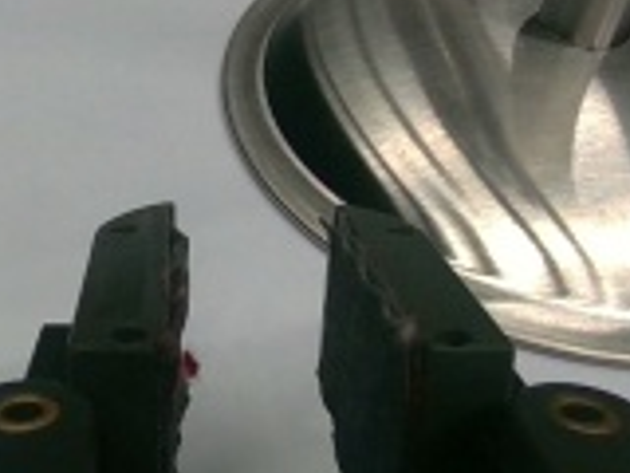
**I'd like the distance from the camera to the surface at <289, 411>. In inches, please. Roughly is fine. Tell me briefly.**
The distance from the camera to the surface at <289, 411> is 5 inches.

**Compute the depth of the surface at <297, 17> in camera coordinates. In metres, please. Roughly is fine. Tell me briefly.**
The estimated depth of the surface at <297, 17> from the camera is 0.21 metres.

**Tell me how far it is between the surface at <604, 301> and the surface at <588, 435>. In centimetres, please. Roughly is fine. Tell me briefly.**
A string stretched from the surface at <604, 301> to the surface at <588, 435> would measure 10 centimetres.

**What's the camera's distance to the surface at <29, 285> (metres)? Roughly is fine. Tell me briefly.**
The surface at <29, 285> appears at a camera distance of 0.15 metres.

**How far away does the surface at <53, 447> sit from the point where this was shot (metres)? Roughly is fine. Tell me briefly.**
In this image, the depth of the surface at <53, 447> is roughly 0.07 metres.

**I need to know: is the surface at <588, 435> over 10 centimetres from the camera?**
No.

